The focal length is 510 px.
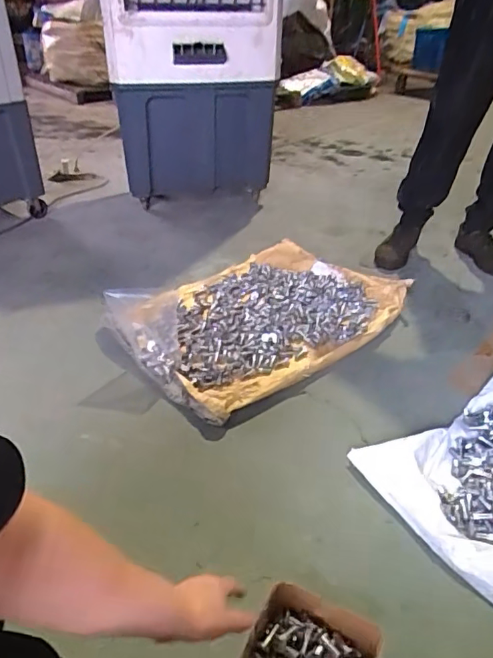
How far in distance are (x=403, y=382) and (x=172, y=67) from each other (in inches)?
51.90

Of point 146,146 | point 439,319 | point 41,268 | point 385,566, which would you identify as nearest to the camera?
point 385,566

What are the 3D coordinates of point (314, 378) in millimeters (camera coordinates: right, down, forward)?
(154, 111, 1153)

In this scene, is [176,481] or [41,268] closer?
[176,481]

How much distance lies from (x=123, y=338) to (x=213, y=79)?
1089 millimetres

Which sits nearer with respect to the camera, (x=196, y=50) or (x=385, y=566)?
(x=385, y=566)

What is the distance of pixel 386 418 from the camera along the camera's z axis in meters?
1.066

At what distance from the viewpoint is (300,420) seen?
3.448ft

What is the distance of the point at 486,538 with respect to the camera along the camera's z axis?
0.836 metres

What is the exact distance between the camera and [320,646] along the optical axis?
0.635 metres

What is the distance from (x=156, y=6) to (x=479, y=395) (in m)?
1.538

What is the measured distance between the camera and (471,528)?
0.845 metres

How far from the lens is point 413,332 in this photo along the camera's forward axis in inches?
53.32

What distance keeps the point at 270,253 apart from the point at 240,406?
75.0cm

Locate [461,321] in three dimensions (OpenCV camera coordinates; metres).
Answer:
(0.612, -0.022, 1.458)

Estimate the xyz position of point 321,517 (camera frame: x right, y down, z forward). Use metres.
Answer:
(0.129, 0.323, 0.878)

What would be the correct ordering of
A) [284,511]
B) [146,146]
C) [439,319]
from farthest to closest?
[146,146]
[439,319]
[284,511]

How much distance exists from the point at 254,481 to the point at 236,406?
16.4 centimetres

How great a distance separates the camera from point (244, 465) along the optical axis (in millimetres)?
962

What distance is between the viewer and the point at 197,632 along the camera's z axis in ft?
1.570

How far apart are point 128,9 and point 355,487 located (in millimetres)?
1653

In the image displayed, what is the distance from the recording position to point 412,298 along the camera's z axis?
1.491m

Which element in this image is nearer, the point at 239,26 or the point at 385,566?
the point at 385,566
